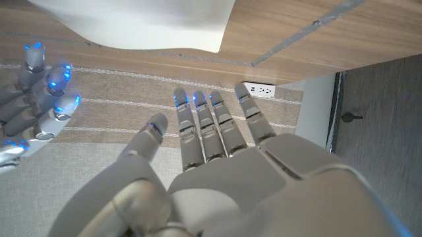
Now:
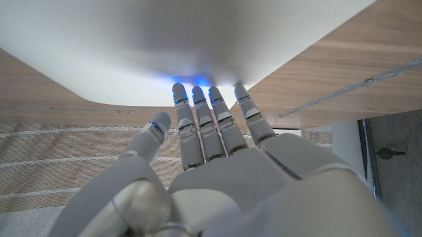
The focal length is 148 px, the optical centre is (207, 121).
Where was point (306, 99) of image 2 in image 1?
[269, 43]
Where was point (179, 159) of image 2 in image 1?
[160, 106]
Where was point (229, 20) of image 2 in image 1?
out of view
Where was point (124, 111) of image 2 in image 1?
[95, 45]
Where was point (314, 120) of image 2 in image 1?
[284, 73]
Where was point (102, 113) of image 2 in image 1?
[71, 46]
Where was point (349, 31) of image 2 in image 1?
out of view
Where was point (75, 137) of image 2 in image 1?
hidden
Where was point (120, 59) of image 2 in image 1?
out of view
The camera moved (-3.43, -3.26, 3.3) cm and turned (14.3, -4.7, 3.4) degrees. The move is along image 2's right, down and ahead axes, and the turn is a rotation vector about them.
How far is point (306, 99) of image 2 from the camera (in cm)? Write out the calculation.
In image 1: (269, 43)
Lens distortion: small, but non-square pixels can throw off triangulation
Depth by eye ≈ 23.6 cm
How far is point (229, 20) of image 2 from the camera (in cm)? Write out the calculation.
In image 1: out of view, so can't triangulate
Depth by eye ≈ 8.4 cm
